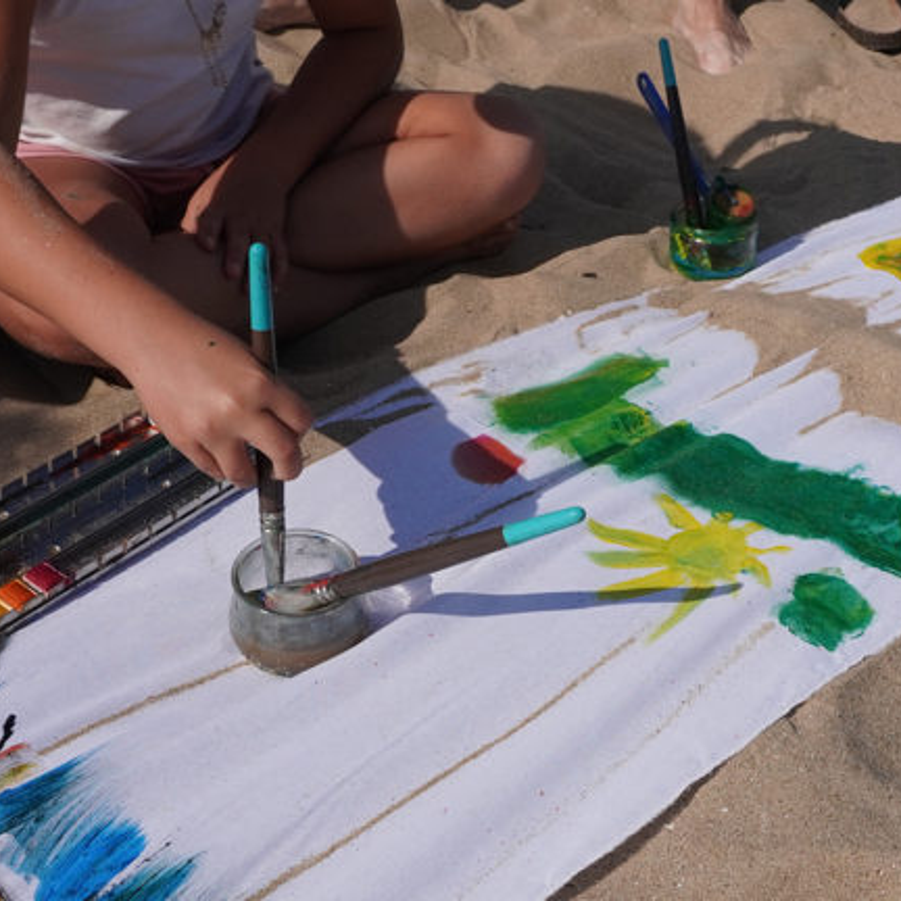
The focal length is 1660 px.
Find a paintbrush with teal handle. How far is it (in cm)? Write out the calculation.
Location: (263, 461)
Endpoints: (259, 245), (272, 582)
Apparent size = √((272 − 259)² + (582 − 245)²) = 337 px
Actual size ≈ 19.0 cm
Depth = focal length × actual size / apparent size = 1660 × 19.0 / 337 = 93.6 cm
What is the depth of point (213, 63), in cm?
132.0
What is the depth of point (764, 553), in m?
1.082
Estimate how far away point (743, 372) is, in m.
1.270
